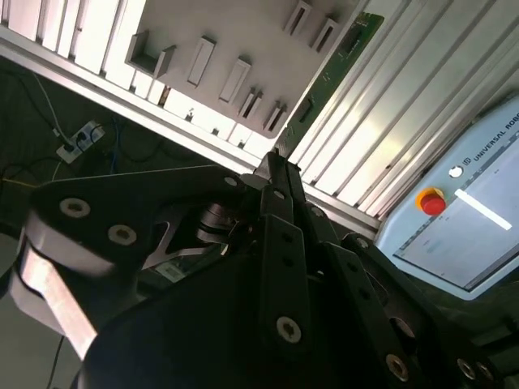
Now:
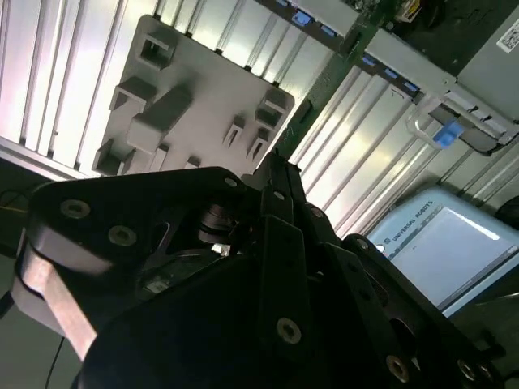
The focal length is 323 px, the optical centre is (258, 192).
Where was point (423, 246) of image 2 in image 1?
[507, 170]
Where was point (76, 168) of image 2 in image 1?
[102, 76]
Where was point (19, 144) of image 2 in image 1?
[36, 43]
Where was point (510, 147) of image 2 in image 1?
out of view
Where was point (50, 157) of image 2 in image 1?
[72, 61]
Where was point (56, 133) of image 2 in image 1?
[79, 29]
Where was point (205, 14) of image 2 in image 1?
out of view
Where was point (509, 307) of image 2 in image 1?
out of view
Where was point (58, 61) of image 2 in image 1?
out of view
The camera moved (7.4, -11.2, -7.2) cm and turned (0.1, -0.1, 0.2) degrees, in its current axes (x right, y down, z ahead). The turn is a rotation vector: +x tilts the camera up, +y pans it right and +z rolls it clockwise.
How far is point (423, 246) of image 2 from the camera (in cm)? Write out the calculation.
In image 1: (507, 170)
Lens distortion: small
Corrected for the turn = (507, 170) rotated by (-0.1, 0.1, -0.2) degrees = (508, 170)
Shift in x = 508 - 423 = 85 px
Pixels from centre = 508 - 258 = 250 px
Depth = (focal length · move right - pixels from centre · move ahead) / shift = (323 · 7.4 - 250 · (-7.2)) / 85 = (2390.2 - (-1800)) / 85 = 4190.2 / 85 = 49.3 cm
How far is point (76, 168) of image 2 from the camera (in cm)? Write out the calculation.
In image 1: (102, 76)
Lens distortion: small
Corrected for the turn = (102, 76) rotated by (-0.1, 0.1, -0.2) degrees = (102, 77)
Shift in y = 77 - 168 = -91 px
Pixels from centre = 77 - 192 = -115 px
Depth = (focal length · move down - pixels from centre · move ahead) / shift = (323 · (-11.2) - (-115) · (-7.2)) / (-91) = (-3617.6 - 828) / (-91) = -4445.6 / (-91) = 48.9 cm
